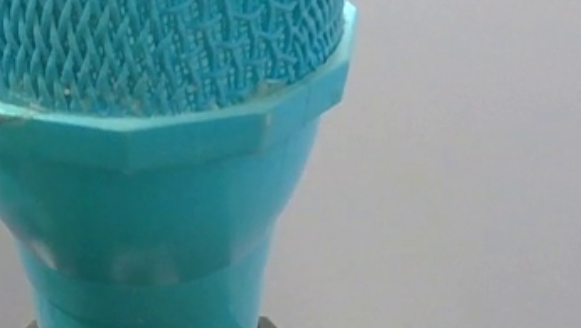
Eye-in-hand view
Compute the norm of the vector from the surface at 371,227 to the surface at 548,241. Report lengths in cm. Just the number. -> 13.2
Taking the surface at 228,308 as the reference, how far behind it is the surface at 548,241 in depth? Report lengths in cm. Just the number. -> 40.3
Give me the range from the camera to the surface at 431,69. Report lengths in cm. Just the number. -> 52.2
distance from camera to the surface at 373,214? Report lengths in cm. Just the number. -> 57.6
